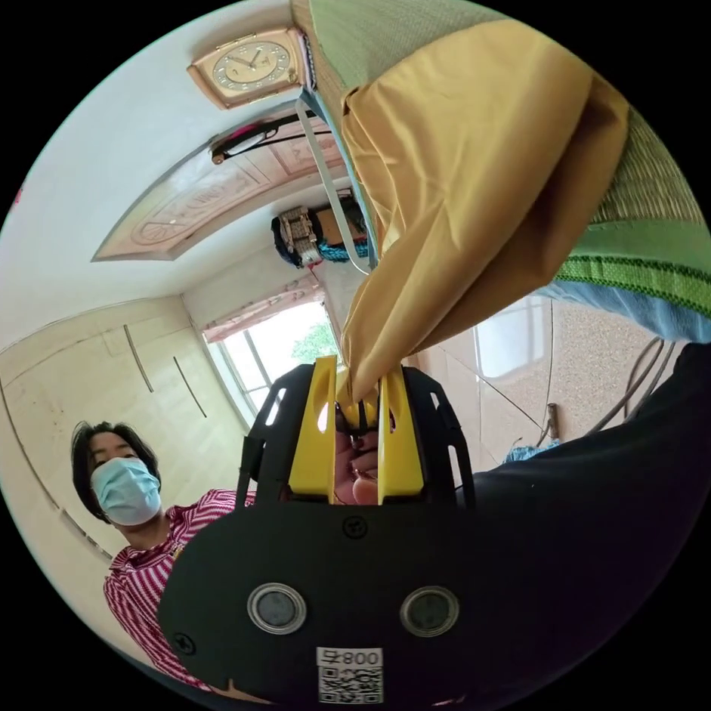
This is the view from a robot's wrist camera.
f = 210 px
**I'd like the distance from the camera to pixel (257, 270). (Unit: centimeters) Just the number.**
307.6

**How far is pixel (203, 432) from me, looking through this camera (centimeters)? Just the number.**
291.2

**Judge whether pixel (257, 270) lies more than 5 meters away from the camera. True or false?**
false

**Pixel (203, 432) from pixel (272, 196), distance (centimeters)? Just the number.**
356.9

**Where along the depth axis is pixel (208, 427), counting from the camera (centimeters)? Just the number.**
306.4

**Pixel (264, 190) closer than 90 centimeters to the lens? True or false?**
false

